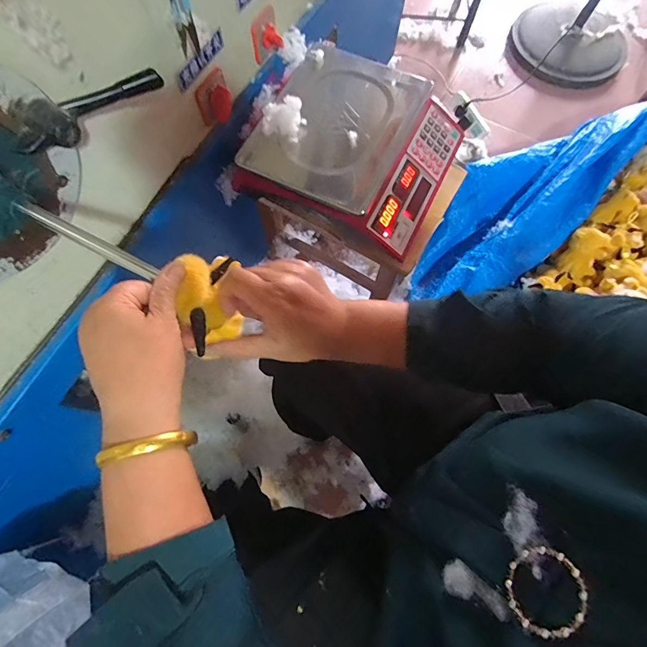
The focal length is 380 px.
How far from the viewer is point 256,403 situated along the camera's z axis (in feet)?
2.54

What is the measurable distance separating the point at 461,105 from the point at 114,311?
1.36 meters

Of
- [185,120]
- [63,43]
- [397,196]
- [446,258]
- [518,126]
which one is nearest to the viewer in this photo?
[63,43]

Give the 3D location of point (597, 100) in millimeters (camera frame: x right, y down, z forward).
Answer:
(995, -808, 1369)

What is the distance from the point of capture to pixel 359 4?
114.7cm

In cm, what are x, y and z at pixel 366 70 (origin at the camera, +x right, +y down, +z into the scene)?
(7.2, -42.9, 64.0)

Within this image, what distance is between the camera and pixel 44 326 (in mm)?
470

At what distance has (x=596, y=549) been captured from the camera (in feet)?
0.56

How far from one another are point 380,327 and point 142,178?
398 mm

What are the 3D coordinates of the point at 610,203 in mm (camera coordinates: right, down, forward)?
(829, -347, 1091)

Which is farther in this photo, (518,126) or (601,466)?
(518,126)

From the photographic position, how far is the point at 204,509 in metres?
0.26

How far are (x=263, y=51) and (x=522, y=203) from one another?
80.0 centimetres

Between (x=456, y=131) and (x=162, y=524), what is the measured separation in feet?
2.41

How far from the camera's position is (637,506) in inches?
6.57

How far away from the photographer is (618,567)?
0.531 ft

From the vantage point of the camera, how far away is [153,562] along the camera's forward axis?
8.47 inches

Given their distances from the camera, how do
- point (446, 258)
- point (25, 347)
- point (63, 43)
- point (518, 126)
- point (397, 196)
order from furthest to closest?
point (518, 126) → point (446, 258) → point (397, 196) → point (25, 347) → point (63, 43)

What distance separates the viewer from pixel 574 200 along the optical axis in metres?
1.05

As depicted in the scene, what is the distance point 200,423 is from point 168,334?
50.5cm

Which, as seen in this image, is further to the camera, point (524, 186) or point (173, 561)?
point (524, 186)

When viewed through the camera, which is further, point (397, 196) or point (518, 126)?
point (518, 126)

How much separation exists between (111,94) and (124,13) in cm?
10.7
